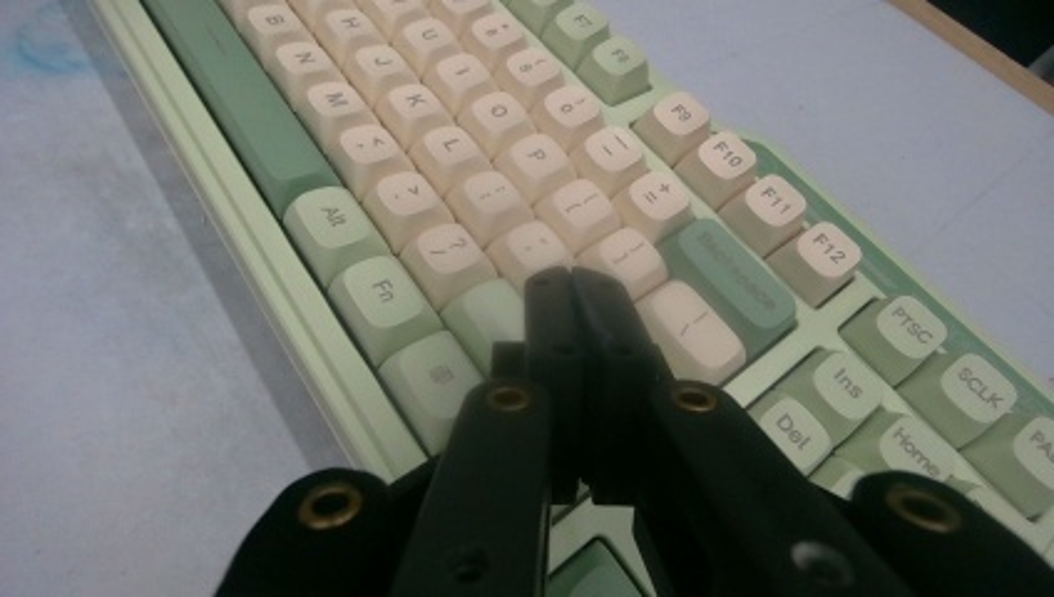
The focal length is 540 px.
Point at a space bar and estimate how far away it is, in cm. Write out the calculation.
Position in the image: (284, 160)
Endpoints: (212, 111), (266, 76)
Size in the image = sqrt((266 - 212)**2 + (111 - 76)**2) = 64 px
Actual size ~ 1.7 cm
Distance from the camera = focal length * actual size / size in the image = 540 * 1.7 / 64 = 14.3 cm
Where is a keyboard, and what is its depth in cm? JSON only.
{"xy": [433, 145], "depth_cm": 14.3}
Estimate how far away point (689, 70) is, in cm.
24.3
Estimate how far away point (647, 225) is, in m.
0.142
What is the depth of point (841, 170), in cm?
22.7
